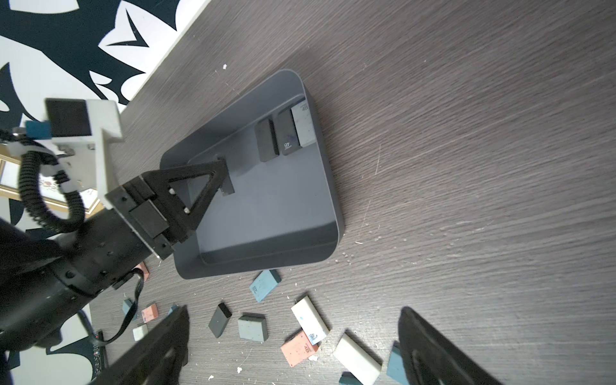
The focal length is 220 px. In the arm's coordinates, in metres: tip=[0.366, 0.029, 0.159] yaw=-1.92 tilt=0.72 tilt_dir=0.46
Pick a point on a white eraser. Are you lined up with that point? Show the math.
White eraser: at (351, 356)
Spot straight below the gripper: (377, 249)
Offset right in the image ≈ -0.024 m
Offset up in the image ≈ -0.107 m
Image right, in the arm's axes = (cos(yaw), sin(yaw)) = (cos(-1.92), sin(-1.92)) = (-0.342, -0.940)
Image up, in the arm's axes = (-sin(yaw), cos(yaw)) = (0.940, -0.342)
Move = offset right × image right + offset up × image up = -0.024 × (-0.342, -0.940) + (-0.107) × (0.940, -0.342) = (-0.092, 0.059) m
Goal = tip + move = (0.366, 0.029) + (-0.092, 0.059) = (0.274, 0.088) m
Distance to move = √((-0.092)² + 0.059²) = 0.109 m
Lined up (within 0.02 m)? 0.109 ≥ 0.02, so no
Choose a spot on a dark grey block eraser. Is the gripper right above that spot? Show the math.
Dark grey block eraser: at (221, 316)
Spot straight below the gripper: (377, 249)
Offset right in the image ≈ -0.227 m
Offset up in the image ≈ -0.122 m
Image right, in the arm's axes = (cos(yaw), sin(yaw)) = (cos(-1.92), sin(-1.92)) = (-0.342, -0.940)
Image up, in the arm's axes = (-sin(yaw), cos(yaw)) = (0.940, -0.342)
Move = offset right × image right + offset up × image up = -0.227 × (-0.342, -0.940) + (-0.122) × (0.940, -0.342) = (-0.037, 0.255) m
Goal = tip + move = (0.366, 0.029) + (-0.037, 0.255) = (0.329, 0.284) m
Distance to move = √((-0.037)² + 0.255²) = 0.258 m
Lined up (within 0.02 m)? 0.258 ≥ 0.02, so no
